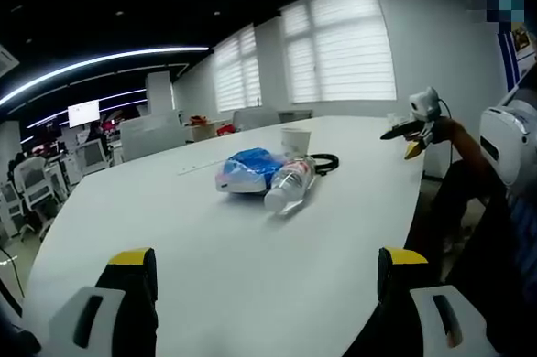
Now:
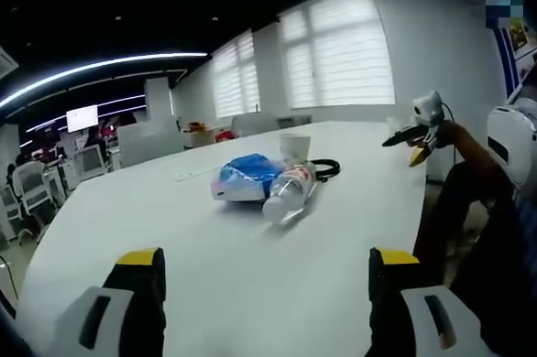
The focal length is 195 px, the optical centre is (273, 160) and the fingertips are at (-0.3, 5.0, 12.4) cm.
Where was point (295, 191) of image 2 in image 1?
[295, 184]
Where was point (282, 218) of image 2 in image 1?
[282, 209]
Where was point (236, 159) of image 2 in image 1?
[239, 153]
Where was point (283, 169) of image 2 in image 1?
[284, 163]
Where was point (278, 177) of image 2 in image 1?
[279, 170]
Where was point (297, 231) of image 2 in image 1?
[297, 222]
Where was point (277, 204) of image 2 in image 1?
[277, 196]
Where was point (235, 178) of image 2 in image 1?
[239, 170]
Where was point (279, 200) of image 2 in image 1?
[279, 192]
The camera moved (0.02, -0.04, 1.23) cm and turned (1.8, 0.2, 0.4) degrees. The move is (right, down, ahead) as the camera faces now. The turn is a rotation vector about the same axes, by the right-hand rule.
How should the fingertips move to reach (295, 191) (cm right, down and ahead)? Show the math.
Match in image 1: (295, 184)
Lens distortion: small
Without the rotation = (295, 184) rotated by (-1.8, -0.2, -0.4) degrees = (295, 190)
Disparity in y = 190 - 191 = -1 px, too small to triangulate
Depth by eye ≈ 28.6 cm
Right of the camera = (x - centre x) · depth / focal length = (295 - 273) · 28.6 / 195 = 3.2 cm
Down from the camera = (y - centre y) · depth / focal length = (191 - 160) · 28.6 / 195 = 4.5 cm
Offset = (right, down, depth) - fingertips = (3.2, 4.5, 28.6) - (-0.3, 5.0, 12.4) = (3.5, -0.5, 16.2) cm
Is that point where the fingertips would close? no
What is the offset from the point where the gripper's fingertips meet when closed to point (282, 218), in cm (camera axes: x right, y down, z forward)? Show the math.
Match in image 1: (282, 209)
Lens distortion: small
Without the rotation = (282, 209) rotated by (-1.8, -0.2, -0.4) degrees = (282, 215)
Disparity in y = 215 - 218 = -3 px, too small to triangulate
Depth by eye ≈ 26.2 cm
Right of the camera ≈ 1.3 cm
Down from the camera ≈ 8.0 cm
Offset = (right, down, depth) - fingertips = (1.3, 8.0, 26.2) - (-0.3, 5.0, 12.4) = (1.6, 3.0, 13.8) cm
Is that point where the fingertips would close? no
